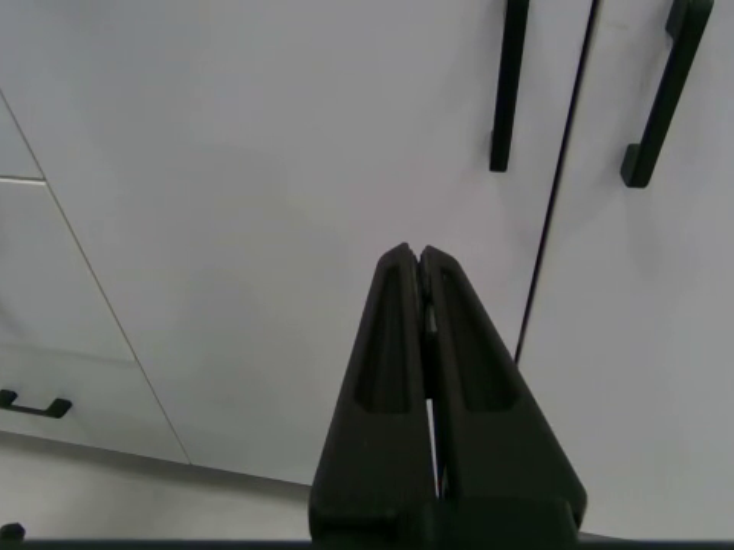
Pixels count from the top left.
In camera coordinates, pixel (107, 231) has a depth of 0.423m.
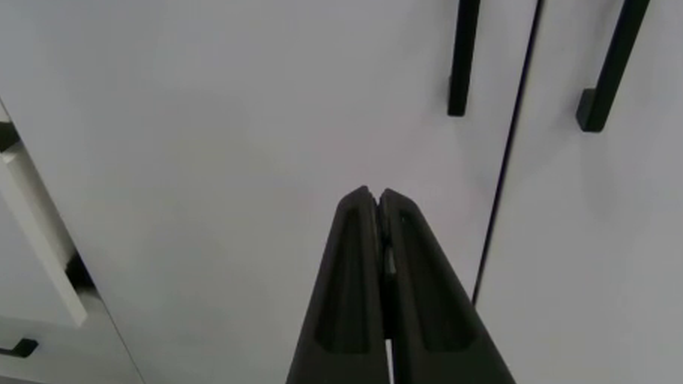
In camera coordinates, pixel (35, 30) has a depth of 0.342m.
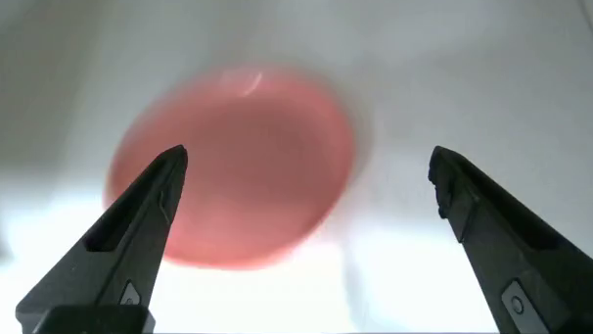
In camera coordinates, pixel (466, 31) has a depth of 0.229m.
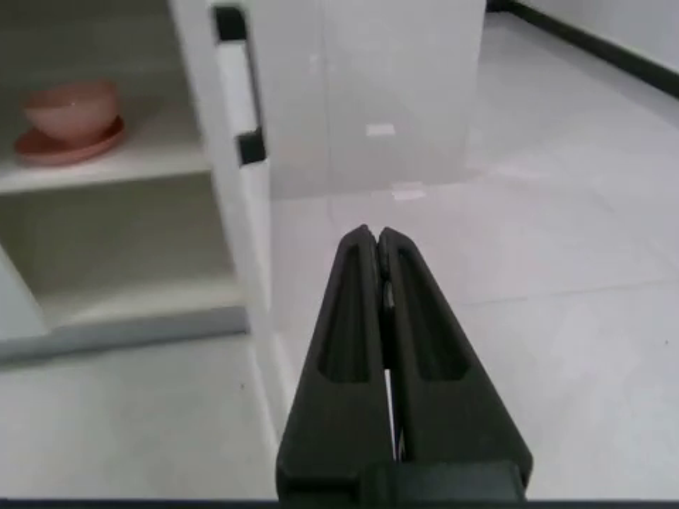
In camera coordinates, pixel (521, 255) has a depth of 1.065m.
